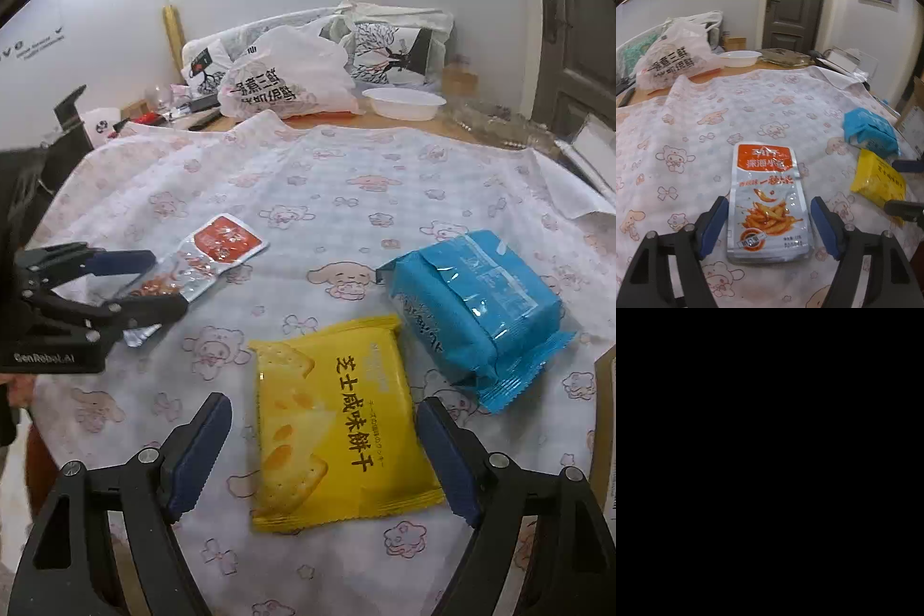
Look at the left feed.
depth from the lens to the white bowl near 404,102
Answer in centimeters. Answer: 34.8 cm
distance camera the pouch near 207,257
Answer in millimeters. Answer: 210 mm
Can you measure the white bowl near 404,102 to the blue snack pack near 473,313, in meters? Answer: 0.404 m
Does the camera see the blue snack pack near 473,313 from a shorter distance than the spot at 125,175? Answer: yes
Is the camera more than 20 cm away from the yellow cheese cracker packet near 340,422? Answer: no
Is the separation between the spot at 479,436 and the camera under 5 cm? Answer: no
